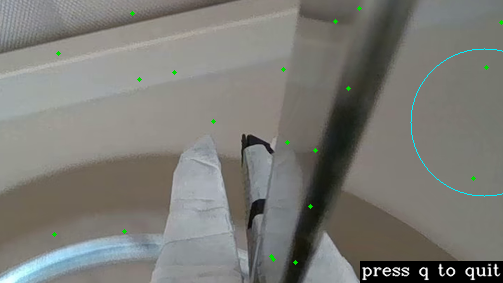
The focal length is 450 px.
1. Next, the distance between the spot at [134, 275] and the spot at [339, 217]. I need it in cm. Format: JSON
{"value_cm": 8.8}
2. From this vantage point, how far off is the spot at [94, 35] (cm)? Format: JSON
{"value_cm": 20.8}
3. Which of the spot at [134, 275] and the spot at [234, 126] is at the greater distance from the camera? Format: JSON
{"value": "spot at [234, 126]"}
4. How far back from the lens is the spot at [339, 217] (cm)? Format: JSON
{"value_cm": 19.4}
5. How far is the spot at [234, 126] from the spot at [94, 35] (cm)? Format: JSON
{"value_cm": 7.8}
